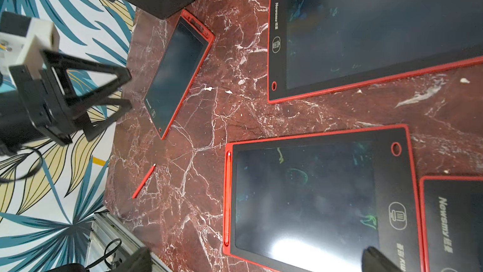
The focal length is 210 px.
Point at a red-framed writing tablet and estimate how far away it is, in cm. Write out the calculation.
Pixel: (175, 72)
Edge pixels: (153, 125), (200, 21)
Span in pixels = √((200 − 153)² + (125 − 21)²) = 114 px
Real span ≈ 22.4 cm
Distance = focal length × real span / span in pixels = 210 × 22.4 / 114 = 41.3 cm
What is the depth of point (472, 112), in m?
0.160
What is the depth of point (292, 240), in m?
0.233
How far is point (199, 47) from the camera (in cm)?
39.3
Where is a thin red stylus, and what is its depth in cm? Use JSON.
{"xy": [144, 181], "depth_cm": 46.8}
